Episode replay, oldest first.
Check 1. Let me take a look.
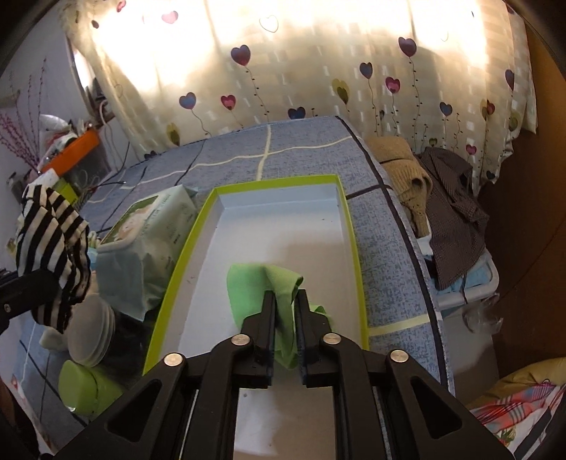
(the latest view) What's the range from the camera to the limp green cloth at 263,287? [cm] Approximately 12 centimeters.
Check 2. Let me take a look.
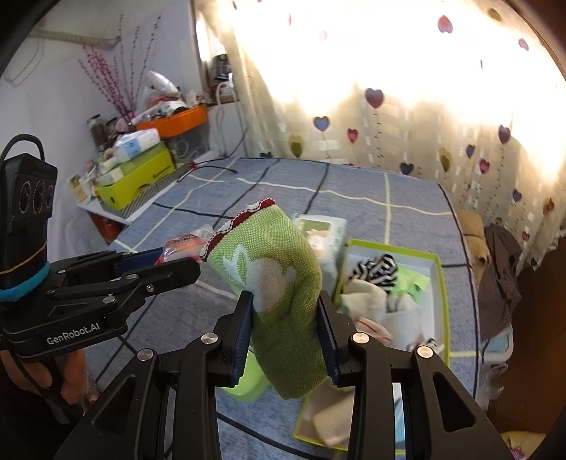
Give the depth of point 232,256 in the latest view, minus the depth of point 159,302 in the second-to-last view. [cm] -6 centimeters.
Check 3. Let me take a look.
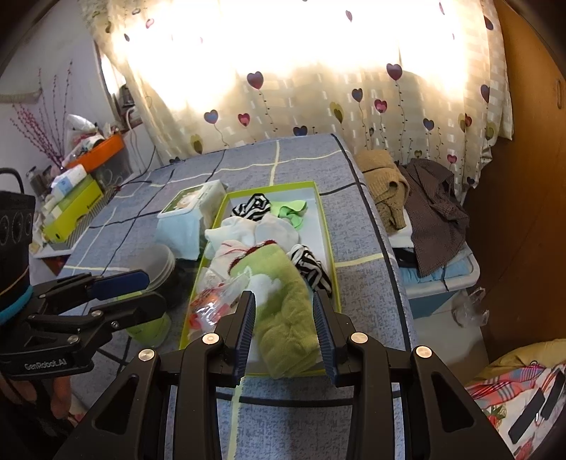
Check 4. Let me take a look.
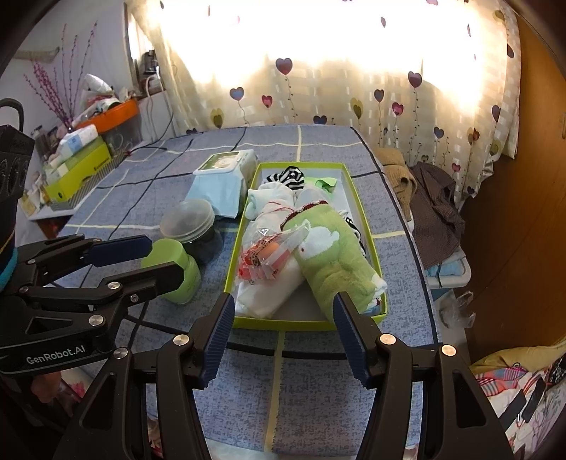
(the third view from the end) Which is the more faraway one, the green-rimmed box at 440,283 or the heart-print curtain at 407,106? The heart-print curtain.
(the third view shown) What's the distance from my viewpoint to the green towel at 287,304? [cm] Approximately 16 centimeters.
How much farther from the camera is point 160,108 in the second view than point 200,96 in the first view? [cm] 17 centimeters.
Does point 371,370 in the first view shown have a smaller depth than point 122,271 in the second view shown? Yes.
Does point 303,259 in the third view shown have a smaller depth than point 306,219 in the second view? Yes.
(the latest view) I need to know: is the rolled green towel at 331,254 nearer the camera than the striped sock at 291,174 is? Yes.
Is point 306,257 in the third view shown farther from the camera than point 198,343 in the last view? Yes.
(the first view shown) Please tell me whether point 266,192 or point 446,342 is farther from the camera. Point 266,192.
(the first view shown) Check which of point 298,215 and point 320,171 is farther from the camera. Point 320,171.
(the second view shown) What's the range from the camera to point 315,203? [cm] Approximately 46 centimeters.
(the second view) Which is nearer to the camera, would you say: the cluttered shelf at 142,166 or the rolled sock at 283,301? The rolled sock.
